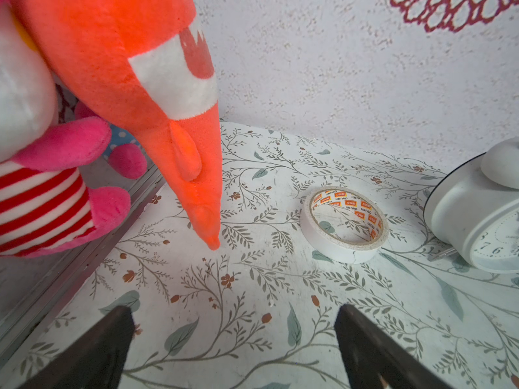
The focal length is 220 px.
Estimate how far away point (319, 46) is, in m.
0.357
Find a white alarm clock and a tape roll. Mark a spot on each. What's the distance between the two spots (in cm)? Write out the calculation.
White alarm clock: at (496, 208), depth ≈ 18.3 cm
Tape roll: at (351, 243), depth ≈ 22.1 cm
Offset across the image ≈ 10.9 cm
Depth offset = 22.1 - 18.3 = 3.8 cm
Distance = sqrt(offset across the image^2 + depth offset^2) = sqrt(10.9^2 + 3.8^2) = 11.5 cm
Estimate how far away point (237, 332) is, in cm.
18.1
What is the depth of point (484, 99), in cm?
33.3
